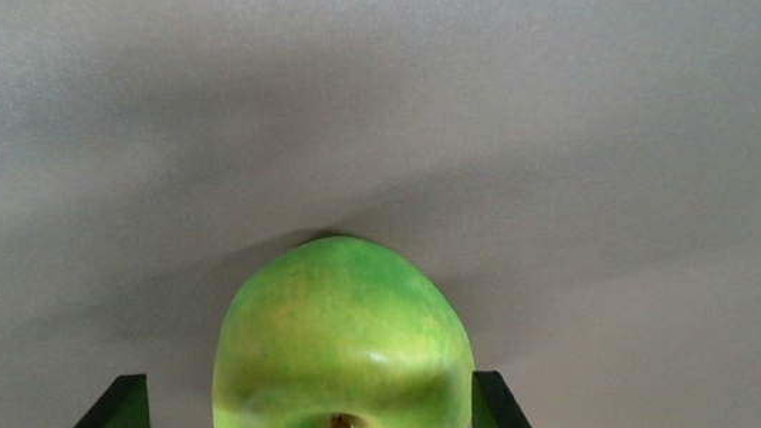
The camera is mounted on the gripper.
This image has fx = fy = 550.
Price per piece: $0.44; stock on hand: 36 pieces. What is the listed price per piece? The listed price is $0.44 per piece.
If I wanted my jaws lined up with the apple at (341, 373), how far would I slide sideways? From here, 0.009 m to the right.
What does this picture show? A green apple sits on a plain grey surface, with the dark tips of a gripper on either side of it.
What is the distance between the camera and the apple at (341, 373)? About 0.141 m from the camera.
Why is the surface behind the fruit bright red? The surface isn't red; it's a plain grey.
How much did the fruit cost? I can't tell what it cost from a photo.
